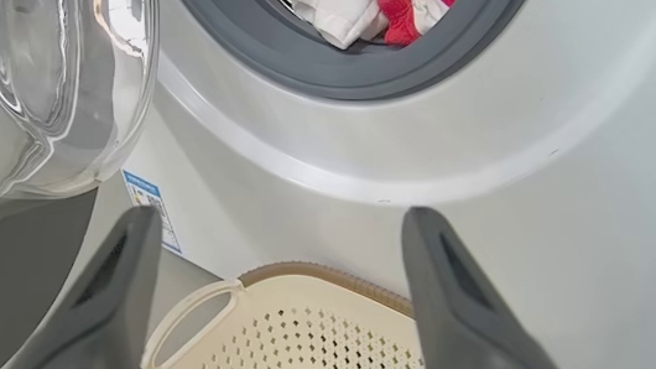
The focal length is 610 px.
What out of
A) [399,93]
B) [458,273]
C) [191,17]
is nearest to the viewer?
[458,273]

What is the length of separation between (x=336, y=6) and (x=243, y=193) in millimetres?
200

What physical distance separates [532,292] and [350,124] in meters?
0.179

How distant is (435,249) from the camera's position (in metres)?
0.094

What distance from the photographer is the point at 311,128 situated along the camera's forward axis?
19.83 inches

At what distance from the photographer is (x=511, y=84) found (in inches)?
14.86

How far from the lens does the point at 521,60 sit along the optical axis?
36.6 cm

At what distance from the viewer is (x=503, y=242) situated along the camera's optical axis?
426 millimetres

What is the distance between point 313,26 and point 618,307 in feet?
1.044

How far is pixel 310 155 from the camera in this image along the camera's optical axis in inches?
20.56

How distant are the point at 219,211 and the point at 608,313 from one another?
37.6 centimetres

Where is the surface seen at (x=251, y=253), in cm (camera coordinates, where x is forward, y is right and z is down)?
(64.2, -8.2, 7.4)

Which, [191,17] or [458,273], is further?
[191,17]

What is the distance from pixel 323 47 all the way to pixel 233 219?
0.216 m

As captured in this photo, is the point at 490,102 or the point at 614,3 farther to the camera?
the point at 490,102

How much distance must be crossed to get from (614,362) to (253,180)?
1.053 feet

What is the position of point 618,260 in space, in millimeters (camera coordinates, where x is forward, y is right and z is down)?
(381, 173, 46)

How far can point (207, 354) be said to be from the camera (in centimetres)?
54.2

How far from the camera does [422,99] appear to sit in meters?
0.424

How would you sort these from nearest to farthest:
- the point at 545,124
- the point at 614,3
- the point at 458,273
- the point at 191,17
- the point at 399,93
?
the point at 458,273 < the point at 614,3 < the point at 545,124 < the point at 399,93 < the point at 191,17

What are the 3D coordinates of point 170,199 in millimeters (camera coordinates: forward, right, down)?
(686, -183, 18)

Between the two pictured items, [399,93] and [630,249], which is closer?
[630,249]

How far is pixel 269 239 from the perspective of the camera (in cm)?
60.8
